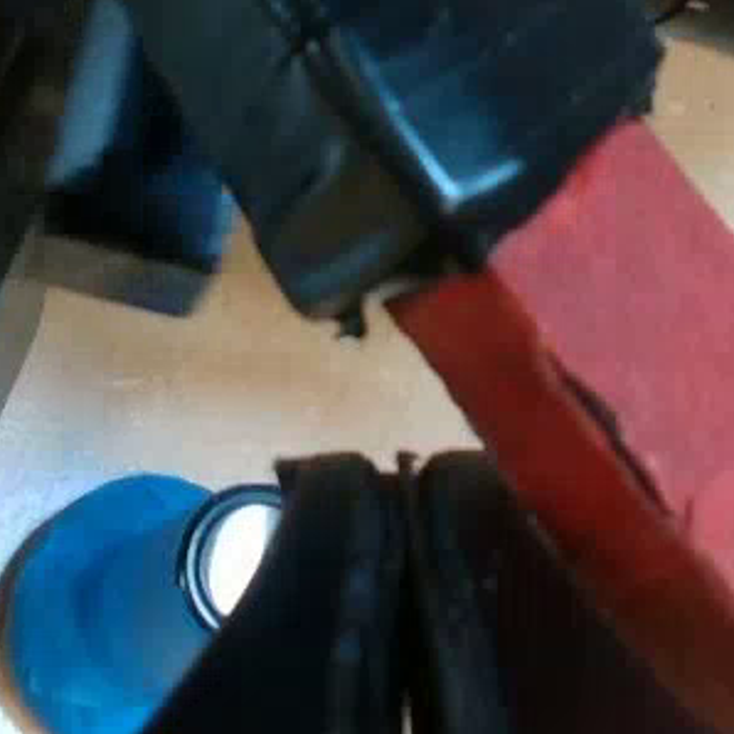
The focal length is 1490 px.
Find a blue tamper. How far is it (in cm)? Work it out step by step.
Location: (99, 626)
Endpoints: (21, 718), (197, 483)
Apparent span = √((197 - 21)² + (718 - 483)²) = 294 px
Physical span ≈ 4.9 cm
Depth = focal length × physical span / apparent span = 1490 × 4.9 / 294 = 24.8 cm
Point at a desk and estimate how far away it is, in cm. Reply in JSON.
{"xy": [144, 392], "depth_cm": 28.4}
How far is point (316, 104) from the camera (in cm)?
10.7
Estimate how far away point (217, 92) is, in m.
0.115
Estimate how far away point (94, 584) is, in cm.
25.2
